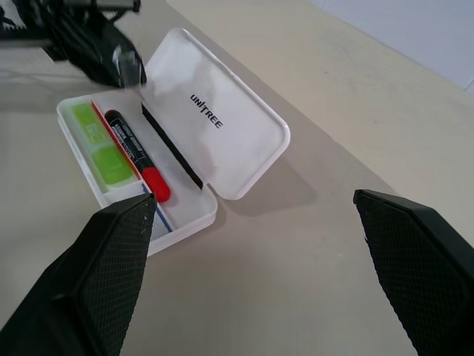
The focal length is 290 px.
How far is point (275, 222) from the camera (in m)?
0.280
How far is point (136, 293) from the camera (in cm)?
8.3
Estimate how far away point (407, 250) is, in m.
0.073
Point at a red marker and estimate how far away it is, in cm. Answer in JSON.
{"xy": [126, 136], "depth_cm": 29.1}
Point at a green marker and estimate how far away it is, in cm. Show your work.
Location: (112, 166)
Endpoints: (86, 151), (109, 136)
Size in the image = sqrt((109 - 86)^2 + (151 - 136)^2) = 27 px
Real size: about 2.6 cm
Distance = focal length * real size / size in the image = 290 * 2.6 / 27 = 27.9 cm
